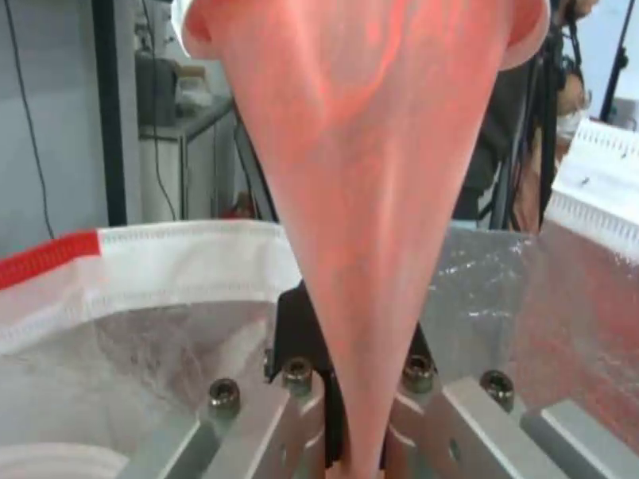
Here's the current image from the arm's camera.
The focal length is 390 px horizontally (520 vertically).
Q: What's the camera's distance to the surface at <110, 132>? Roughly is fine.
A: Roughly 109 cm.
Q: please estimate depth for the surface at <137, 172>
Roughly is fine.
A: Roughly 144 cm.
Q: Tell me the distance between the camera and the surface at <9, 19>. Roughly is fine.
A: Roughly 77 cm.
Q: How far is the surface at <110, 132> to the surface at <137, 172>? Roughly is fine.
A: Roughly 36 cm.
